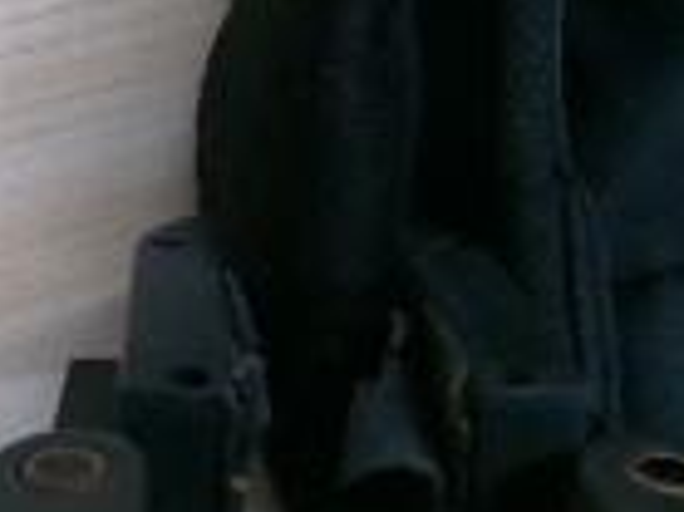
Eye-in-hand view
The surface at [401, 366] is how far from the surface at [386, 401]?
5 mm
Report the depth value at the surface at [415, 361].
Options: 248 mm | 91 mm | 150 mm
91 mm
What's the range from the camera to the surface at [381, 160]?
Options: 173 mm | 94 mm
94 mm
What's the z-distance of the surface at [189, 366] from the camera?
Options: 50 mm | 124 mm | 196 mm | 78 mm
78 mm
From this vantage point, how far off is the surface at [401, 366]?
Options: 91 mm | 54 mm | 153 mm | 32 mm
91 mm
